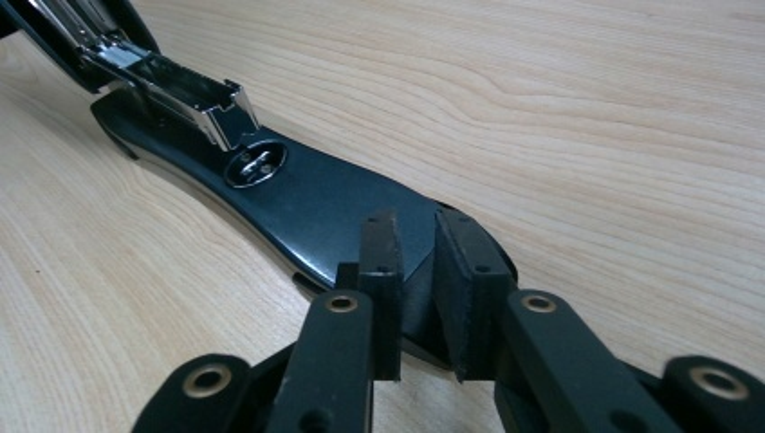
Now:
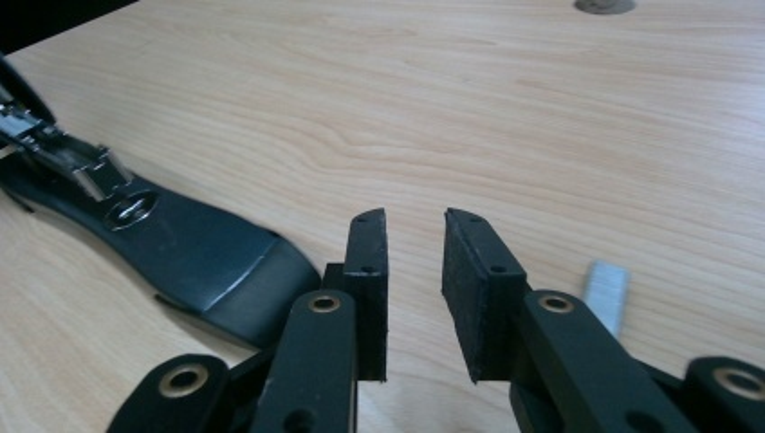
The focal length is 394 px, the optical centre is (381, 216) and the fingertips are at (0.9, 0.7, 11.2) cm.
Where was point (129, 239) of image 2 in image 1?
[255, 199]
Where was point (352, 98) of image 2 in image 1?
[497, 37]
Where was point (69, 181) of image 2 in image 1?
[186, 124]
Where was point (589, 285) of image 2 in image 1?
out of view
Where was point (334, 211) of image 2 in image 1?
[504, 177]
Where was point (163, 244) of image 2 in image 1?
[299, 209]
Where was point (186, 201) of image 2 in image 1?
[323, 157]
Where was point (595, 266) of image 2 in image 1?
out of view
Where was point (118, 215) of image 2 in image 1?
[240, 170]
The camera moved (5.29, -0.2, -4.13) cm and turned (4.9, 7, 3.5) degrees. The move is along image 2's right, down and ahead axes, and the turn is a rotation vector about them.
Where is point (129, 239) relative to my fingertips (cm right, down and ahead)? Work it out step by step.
Match in image 1: (255, 199)
Lens distortion: small
With the camera's turn undone = (255, 199) rotated by (-4.9, -7, -3.5) degrees = (200, 242)
Shift in x = 200 - 129 = 71 px
Pixels from centre = 200 - 381 = -181 px
Depth = (focal length * move right - pixels from centre * move ahead) / shift = (394 * 5.29 - (-181) * (-4.13)) / 71 = (2084.26 - 747.53) / 71 = 1336.73 / 71 = 18.8 cm
Right of the camera = (x - centre x) * depth / focal length = (129 - 381) * 18.8 / 394 = -12.0 cm
Down from the camera = (y - centre y) * depth / focal length = (239 - 216) * 18.8 / 394 = 1.1 cm
Offset = (right, down, depth) - fingertips = (-12.0, 1.1, 18.8) - (0.9, 0.7, 11.2) = (-12.9, 0.4, 7.6) cm
Would closing now pinch that exact spot? no
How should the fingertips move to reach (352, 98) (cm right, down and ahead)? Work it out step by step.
Match in image 1: (497, 37)
Lens distortion: small
With the camera's turn undone = (497, 37) rotated by (-4.9, -7, -3.5) degrees = (434, 75)
Shift in x = 434 - 352 = 82 px
Pixels from centre = 434 - 381 = 53 px
Depth = (focal length * move right - pixels from centre * move ahead) / shift = (394 * 5.29 - 53 * (-4.13)) / 82 = (2084.26 - (-218.89)) / 82 = 2303.15 / 82 = 28.1 cm
Right of the camera = (x - centre x) * depth / focal length = (352 - 381) * 28.1 / 394 = -2.1 cm
Down from the camera = (y - centre y) * depth / focal length = (98 - 216) * 28.1 / 394 = -8.4 cm
Offset = (right, down, depth) - fingertips = (-2.1, -8.4, 28.1) - (0.9, 0.7, 11.2) = (-3.0, -9.1, 16.9) cm
Would closing now pinch that exact spot? no
